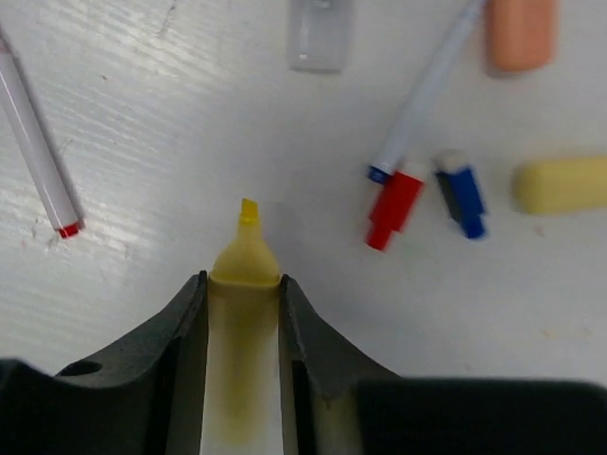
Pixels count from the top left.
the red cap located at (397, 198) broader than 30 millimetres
nope
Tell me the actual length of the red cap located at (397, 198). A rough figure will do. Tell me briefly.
I'd say 33 millimetres.
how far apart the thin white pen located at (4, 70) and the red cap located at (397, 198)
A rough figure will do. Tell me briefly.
Around 161 millimetres, point to point.
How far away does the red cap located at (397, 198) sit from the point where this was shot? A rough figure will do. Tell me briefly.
Approximately 187 millimetres.
